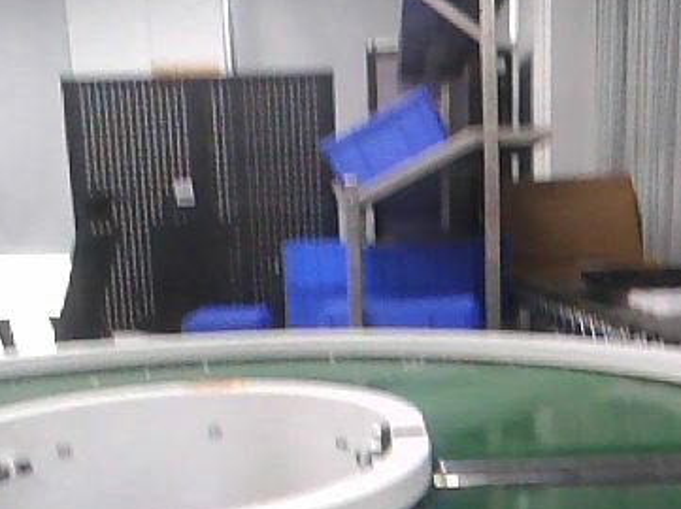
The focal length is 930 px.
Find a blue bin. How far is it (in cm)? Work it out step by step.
Location: (404, 127)
Endpoints: (333, 167), (437, 110)
Size in the image = sqrt((437 - 333)^2 + (167 - 110)^2) = 119 px
Actual size ≈ 34.0 cm
Depth = focal length * actual size / size in the image = 930 * 34.0 / 119 = 265.7 cm
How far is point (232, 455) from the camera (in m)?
1.254
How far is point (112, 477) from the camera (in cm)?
121.8
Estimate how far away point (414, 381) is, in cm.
149.4
